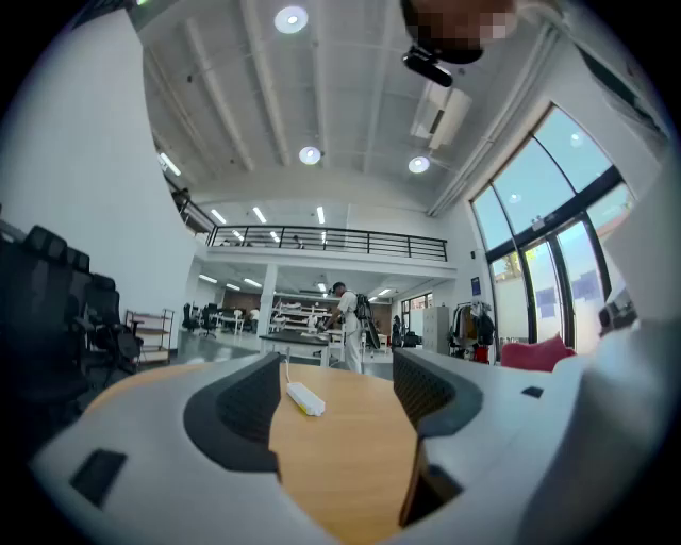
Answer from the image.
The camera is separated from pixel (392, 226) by 4.876 m.
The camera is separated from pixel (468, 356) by 2.976 m.
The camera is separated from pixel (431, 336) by 4.495 m.
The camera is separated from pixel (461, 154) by 3.014 m.
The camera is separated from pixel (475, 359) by 2.786 m.
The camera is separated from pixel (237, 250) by 3.903 m.
